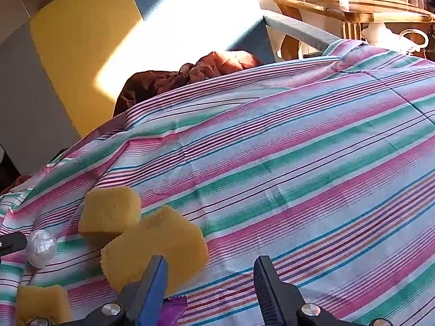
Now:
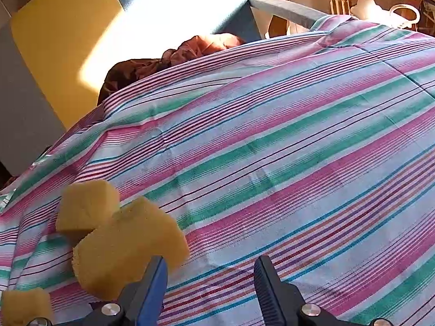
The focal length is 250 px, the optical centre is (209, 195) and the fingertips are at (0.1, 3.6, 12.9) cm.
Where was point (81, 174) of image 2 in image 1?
[103, 180]
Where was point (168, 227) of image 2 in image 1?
[192, 235]
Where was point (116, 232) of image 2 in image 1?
[145, 236]
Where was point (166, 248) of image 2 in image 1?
[186, 254]
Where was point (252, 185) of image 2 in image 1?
[267, 201]
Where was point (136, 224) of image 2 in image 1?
[163, 230]
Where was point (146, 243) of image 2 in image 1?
[168, 248]
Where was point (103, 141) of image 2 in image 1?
[125, 150]
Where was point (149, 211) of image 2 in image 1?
[174, 219]
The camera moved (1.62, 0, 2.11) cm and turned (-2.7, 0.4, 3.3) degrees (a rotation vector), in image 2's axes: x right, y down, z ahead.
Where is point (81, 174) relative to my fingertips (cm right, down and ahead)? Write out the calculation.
Match in image 1: (103, 180)
Lens distortion: too large to triangulate
Estimated depth ≈ 27.3 cm
Right of the camera ≈ -15.5 cm
Down from the camera ≈ -2.6 cm
From the fingertips = (right, down, depth) - fingertips = (-15.5, -2.6, 27.3) - (0.1, 3.6, 12.9) = (-15.6, -6.2, 14.4) cm
If I closed now, would that point be between the fingertips? no
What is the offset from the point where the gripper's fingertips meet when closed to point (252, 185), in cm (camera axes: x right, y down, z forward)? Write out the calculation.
Match in image 1: (267, 201)
Lens distortion: small
With the camera's turn undone = (267, 201) rotated by (2.7, -0.4, -3.3) degrees = (265, 186)
Parallax in x = 265 - 252 = 13 px
Pixels from centre = 265 - 209 = 56 px
Depth = (focal length * move right - pixels from centre * move ahead) / parallax = (250 * 1.62 - 56 * 2.11) / 13 = (405 - 118.16) / 13 = 286.84 / 13 = 22.1 cm
Right of the camera = (x - centre x) * depth / focal length = (252 - 209) * 22.1 / 250 = 3.8 cm
Down from the camera = (y - centre y) * depth / focal length = (185 - 195) * 22.1 / 250 = -0.9 cm
From the fingertips = (right, down, depth) - fingertips = (3.8, -0.9, 22.1) - (0.1, 3.6, 12.9) = (3.7, -4.5, 9.2) cm
If I closed now, would that point be between the fingertips? no
